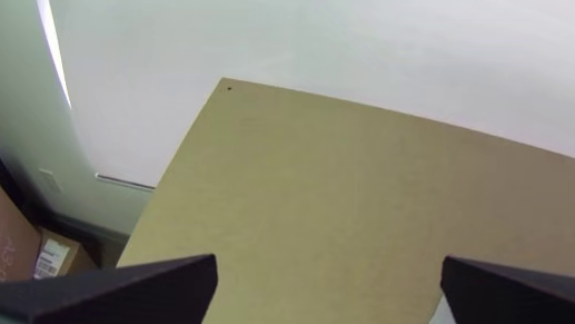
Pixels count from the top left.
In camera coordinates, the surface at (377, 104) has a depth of 615 millimeters.
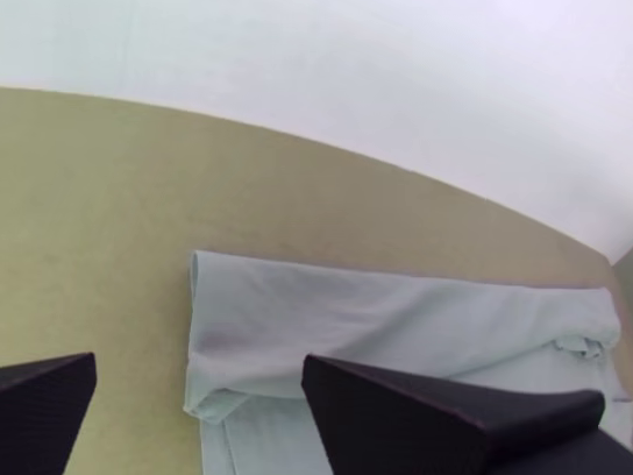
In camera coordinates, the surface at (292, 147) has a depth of 401 millimeters.
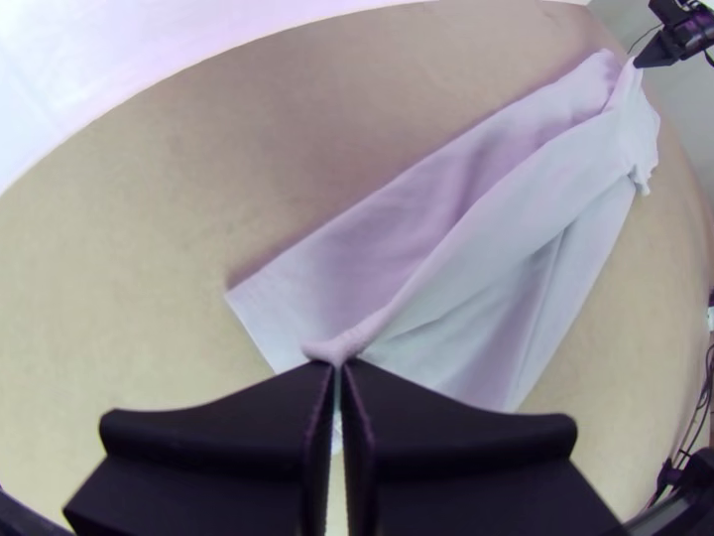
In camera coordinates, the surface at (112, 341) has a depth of 168 millimeters.
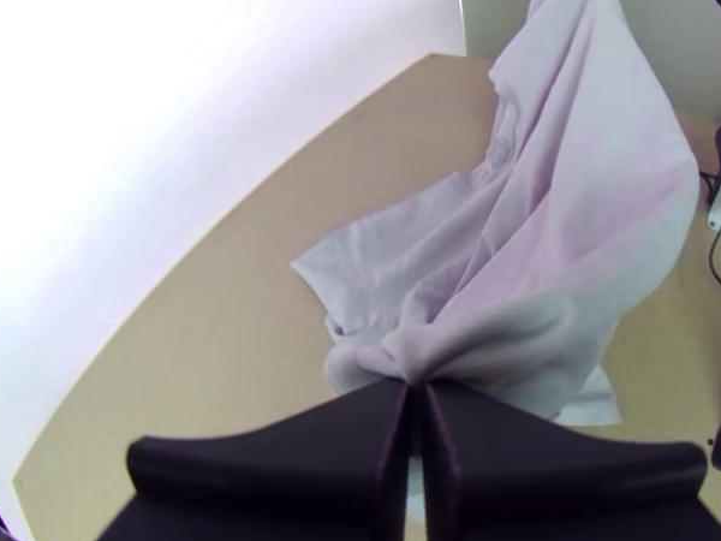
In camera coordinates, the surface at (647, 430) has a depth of 297 millimeters.
